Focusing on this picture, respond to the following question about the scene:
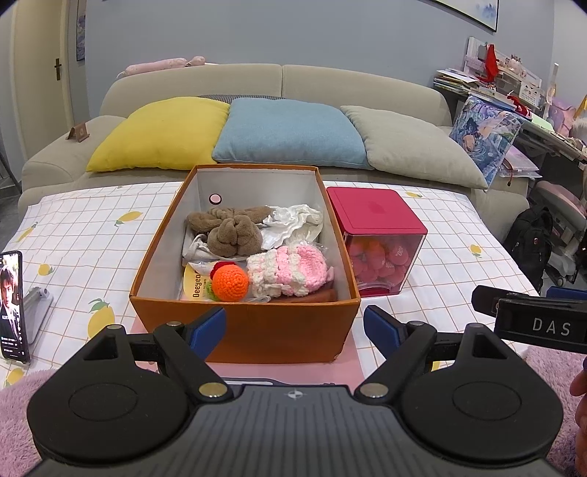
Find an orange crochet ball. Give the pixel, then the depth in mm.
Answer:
[230,283], 287 mm

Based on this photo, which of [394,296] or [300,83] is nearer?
[394,296]

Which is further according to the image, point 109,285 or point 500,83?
point 500,83

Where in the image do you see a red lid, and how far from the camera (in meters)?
(380,211), 0.356 meters

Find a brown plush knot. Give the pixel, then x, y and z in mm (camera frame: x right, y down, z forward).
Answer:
[231,229], at (-84, -20, 357)

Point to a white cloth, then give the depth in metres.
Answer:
(294, 224), 0.395 metres

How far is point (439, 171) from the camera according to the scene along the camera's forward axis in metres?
0.71

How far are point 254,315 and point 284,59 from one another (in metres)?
1.47

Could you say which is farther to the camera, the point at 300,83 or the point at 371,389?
the point at 300,83

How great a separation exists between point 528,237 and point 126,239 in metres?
1.23

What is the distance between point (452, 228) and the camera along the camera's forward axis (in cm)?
56.7

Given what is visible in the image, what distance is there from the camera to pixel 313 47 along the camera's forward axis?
1207 millimetres

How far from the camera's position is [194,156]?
648 millimetres

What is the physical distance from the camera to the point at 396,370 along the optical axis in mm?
68

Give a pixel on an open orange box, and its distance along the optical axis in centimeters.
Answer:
[250,327], 24.7 centimeters

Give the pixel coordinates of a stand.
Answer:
[38,309]

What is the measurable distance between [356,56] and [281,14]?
48.4 cm

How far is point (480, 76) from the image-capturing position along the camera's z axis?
1212 mm

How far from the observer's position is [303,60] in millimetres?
1251

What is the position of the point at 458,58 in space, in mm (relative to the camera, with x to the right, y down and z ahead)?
(1055, -1206, 1224)

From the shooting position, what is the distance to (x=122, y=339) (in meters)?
0.08

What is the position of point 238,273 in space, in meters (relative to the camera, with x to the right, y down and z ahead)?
(-0.062, 0.031, 0.296)

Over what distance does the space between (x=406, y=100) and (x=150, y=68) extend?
1.42 metres
